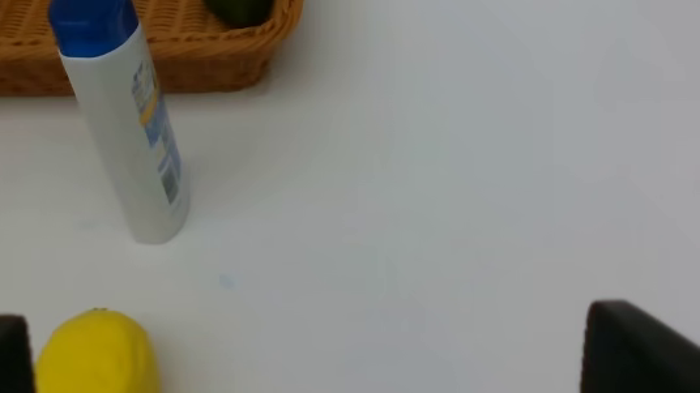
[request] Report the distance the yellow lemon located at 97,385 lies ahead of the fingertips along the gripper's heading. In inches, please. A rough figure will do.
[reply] Approximately 7 inches.
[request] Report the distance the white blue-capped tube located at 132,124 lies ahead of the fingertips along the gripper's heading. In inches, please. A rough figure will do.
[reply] Approximately 11 inches.
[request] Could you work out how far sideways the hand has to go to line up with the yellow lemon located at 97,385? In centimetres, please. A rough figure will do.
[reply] 9 centimetres to the left.
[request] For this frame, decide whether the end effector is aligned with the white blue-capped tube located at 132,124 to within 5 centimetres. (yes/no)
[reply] No.
